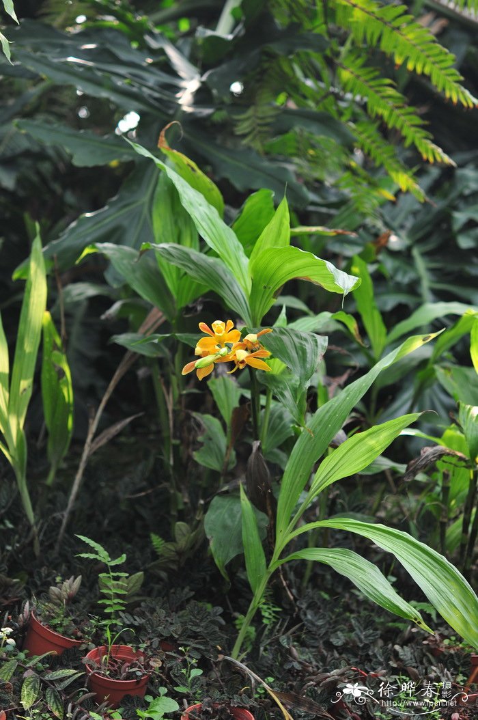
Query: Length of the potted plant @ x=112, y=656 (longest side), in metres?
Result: About 0.24 metres
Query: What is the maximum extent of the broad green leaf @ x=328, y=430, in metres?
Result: About 0.38 metres
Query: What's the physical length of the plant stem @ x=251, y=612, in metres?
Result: About 0.15 metres
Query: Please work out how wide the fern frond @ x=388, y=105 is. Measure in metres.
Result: About 0.08 metres
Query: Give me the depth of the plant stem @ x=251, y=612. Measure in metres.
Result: About 1.48 metres
